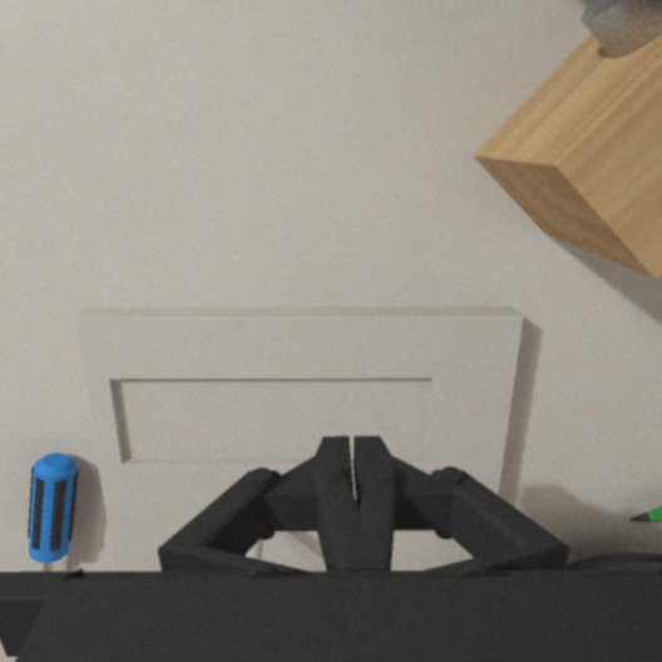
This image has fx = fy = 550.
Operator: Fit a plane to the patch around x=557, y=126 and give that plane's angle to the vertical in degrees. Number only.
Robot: 0
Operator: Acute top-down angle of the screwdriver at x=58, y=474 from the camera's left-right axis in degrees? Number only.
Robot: 76
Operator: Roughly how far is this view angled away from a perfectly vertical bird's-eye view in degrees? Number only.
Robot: 19
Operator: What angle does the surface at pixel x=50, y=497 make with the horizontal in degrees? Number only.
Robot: 6
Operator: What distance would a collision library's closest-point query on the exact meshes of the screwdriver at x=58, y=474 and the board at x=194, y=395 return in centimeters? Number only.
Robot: 1
